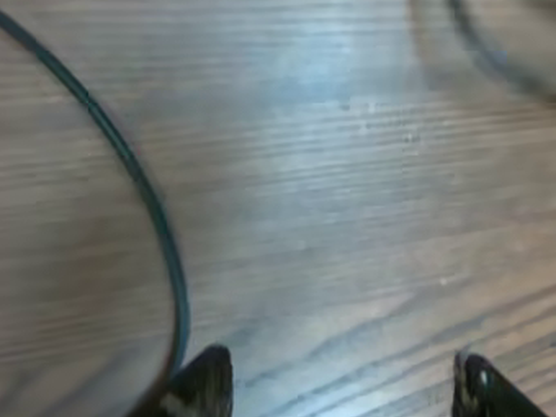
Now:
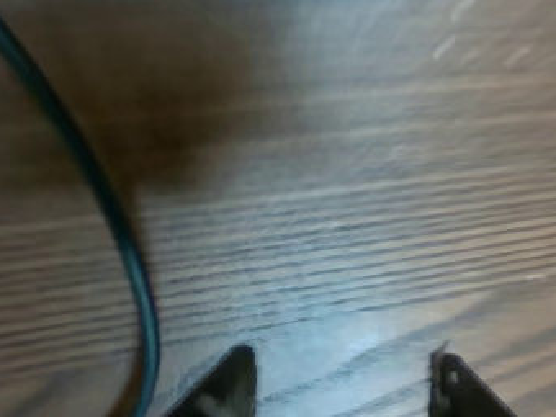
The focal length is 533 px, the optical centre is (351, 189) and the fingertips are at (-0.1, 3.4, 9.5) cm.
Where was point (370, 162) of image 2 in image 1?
[323, 201]
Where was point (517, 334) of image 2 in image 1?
[436, 326]
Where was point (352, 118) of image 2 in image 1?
[311, 172]
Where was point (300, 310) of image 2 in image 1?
[281, 306]
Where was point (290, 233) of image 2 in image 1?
[272, 251]
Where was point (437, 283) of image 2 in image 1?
[375, 286]
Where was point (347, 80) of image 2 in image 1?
[307, 150]
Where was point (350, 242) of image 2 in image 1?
[313, 257]
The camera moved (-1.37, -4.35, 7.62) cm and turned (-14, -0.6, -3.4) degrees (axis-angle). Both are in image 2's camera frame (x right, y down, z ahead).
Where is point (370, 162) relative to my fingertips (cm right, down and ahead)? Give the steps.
Match in image 1: (323, 201)
Lens distortion: small
With the camera's turn undone = (323, 201) rotated by (14, 0.6, 3.4) degrees = (331, 67)
Parallax in y = 67 - 162 = -95 px
Pixels from centre = 67 - 189 = -122 px
Depth = (focal length * move down - pixels from centre * move ahead) / parallax = (533 * (-4.35) - (-122) * 7.62) / (-95) = (-2318.55 - (-929.64)) / (-95) = -1388.91 / (-95) = 14.6 cm
Right of the camera = (x - centre x) * depth / focal length = (370 - 351) * 14.6 / 533 = 0.5 cm
Down from the camera = (y - centre y) * depth / focal length = (162 - 189) * 14.6 / 533 = -0.7 cm
Offset = (right, down, depth) - fingertips = (0.5, -0.7, 14.6) - (-0.1, 3.4, 9.5) = (0.6, -4.1, 5.1) cm
If I closed now, would that point be between the fingertips? no
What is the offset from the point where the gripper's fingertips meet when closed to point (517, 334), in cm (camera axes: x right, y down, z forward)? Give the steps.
Match in image 1: (436, 326)
Lens distortion: small
With the camera's turn undone = (436, 326) rotated by (14, 0.6, 3.4) degrees = (435, 198)
Parallax in y = 198 - 334 = -136 px
Pixels from centre = 198 - 189 = 9 px
Depth = (focal length * move down - pixels from centre * move ahead) / parallax = (533 * (-4.35) - 9 * 7.62) / (-136) = (-2318.55 - 68.58) / (-136) = -2387.13 / (-136) = 17.6 cm
Right of the camera = (x - centre x) * depth / focal length = (517 - 351) * 17.6 / 533 = 5.5 cm
Down from the camera = (y - centre y) * depth / focal length = (334 - 189) * 17.6 / 533 = 4.8 cm
Offset = (right, down, depth) - fingertips = (5.5, 4.8, 17.6) - (-0.1, 3.4, 9.5) = (5.6, 1.4, 8.1) cm
If I closed now, would that point be between the fingertips? no
